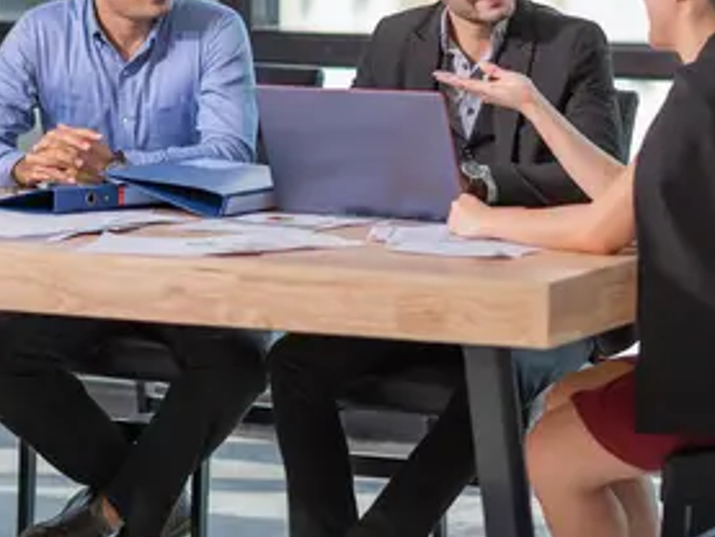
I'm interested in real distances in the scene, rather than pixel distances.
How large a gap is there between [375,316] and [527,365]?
941 millimetres

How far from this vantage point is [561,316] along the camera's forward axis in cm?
467

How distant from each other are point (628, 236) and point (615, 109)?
101 centimetres

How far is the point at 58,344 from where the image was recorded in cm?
620

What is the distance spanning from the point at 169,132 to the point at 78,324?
1.54 ft

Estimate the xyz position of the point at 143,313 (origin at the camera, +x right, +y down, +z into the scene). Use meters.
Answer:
(-0.28, 0.06, 4.95)

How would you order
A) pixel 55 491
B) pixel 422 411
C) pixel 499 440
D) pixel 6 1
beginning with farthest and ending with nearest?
pixel 6 1, pixel 55 491, pixel 422 411, pixel 499 440

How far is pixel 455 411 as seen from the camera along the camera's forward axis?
18.1 ft

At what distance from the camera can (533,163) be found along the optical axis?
5.91 meters

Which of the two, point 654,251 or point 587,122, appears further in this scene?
point 587,122

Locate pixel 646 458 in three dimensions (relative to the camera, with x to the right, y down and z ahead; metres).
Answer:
(0.39, 0.26, 5.11)

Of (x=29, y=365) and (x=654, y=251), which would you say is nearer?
(x=654, y=251)

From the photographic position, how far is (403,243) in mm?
5110

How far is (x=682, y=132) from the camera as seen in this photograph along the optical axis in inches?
193

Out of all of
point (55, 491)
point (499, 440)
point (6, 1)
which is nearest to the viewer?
point (499, 440)

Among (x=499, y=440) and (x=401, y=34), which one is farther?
(x=401, y=34)

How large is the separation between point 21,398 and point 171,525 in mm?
342

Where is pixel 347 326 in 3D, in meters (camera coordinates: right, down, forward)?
(-0.01, 0.07, 4.76)

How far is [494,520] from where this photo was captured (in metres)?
4.84

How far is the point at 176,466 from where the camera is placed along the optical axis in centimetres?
609

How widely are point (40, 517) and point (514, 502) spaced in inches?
95.5

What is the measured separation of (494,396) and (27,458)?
1.92 m

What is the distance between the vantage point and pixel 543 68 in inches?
234
